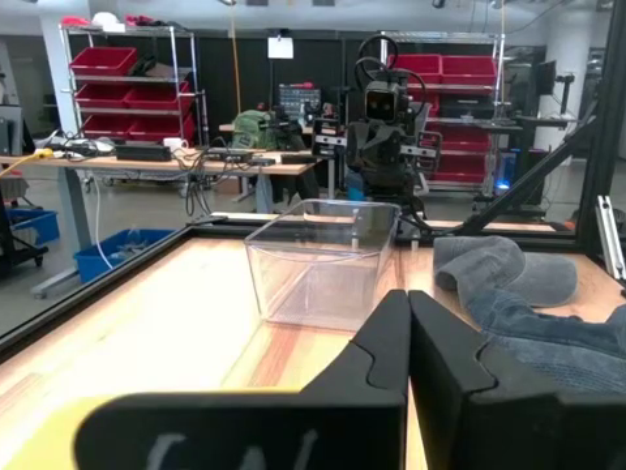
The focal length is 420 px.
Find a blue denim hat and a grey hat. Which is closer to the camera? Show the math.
Blue denim hat: pixel (594, 357), depth ≈ 36.0 cm
Grey hat: pixel (480, 263), depth ≈ 55.5 cm
Depths: 36.0 < 55.5
Closer: blue denim hat
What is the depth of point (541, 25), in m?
4.178
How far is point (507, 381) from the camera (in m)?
0.061
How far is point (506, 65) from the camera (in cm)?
407.6
